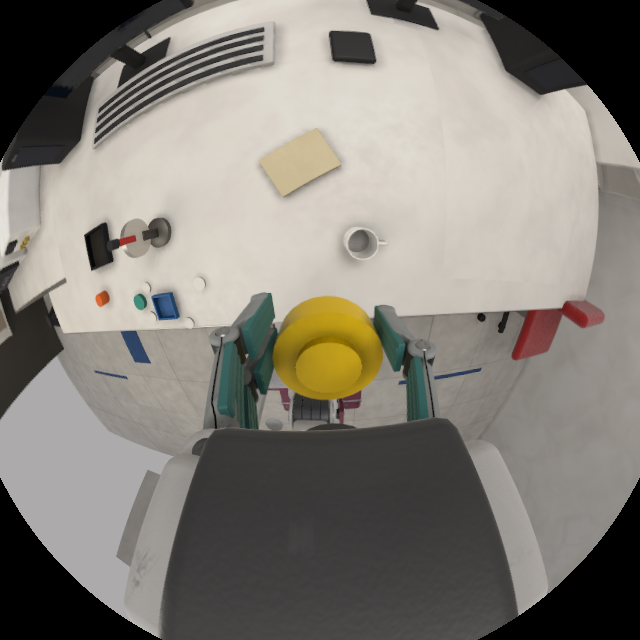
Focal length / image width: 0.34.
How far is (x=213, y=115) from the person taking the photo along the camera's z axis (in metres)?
0.367

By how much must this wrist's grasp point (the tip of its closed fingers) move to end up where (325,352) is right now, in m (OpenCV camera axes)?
(0.000, 0.011, -0.012)

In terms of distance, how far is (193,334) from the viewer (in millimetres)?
1584

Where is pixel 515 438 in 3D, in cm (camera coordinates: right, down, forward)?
(267.7, 162.2, 173.9)

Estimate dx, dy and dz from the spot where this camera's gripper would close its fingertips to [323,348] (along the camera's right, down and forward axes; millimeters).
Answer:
(-1, 9, -14)

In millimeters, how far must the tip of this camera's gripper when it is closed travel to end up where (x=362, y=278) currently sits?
515

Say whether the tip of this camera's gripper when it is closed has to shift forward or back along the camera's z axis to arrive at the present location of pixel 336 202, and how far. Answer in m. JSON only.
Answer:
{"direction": "forward", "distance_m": 0.383}

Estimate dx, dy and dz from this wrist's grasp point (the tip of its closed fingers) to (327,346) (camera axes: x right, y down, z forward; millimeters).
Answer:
(1, 8, -14)

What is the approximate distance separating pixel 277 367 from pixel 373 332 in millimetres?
64

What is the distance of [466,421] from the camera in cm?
226.5

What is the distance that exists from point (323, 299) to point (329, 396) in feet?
0.226

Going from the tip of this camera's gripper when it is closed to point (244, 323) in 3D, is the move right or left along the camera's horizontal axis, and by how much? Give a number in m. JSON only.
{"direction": "left", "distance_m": 0.041}

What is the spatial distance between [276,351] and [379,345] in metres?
0.063

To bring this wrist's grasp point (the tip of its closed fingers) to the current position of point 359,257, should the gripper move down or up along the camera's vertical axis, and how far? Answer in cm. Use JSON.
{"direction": "up", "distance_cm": 16.2}

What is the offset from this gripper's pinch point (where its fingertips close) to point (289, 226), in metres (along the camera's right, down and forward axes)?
(-0.087, -0.263, 0.413)

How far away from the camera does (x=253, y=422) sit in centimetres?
8.3

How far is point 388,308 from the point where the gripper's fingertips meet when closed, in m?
0.043

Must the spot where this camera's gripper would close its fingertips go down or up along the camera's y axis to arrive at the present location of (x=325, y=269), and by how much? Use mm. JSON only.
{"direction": "up", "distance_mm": 152}

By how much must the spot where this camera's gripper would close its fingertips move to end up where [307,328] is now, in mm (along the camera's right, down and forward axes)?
(-10, -2, -12)

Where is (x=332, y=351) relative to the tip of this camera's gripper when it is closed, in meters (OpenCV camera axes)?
(0.004, 0.011, -0.013)
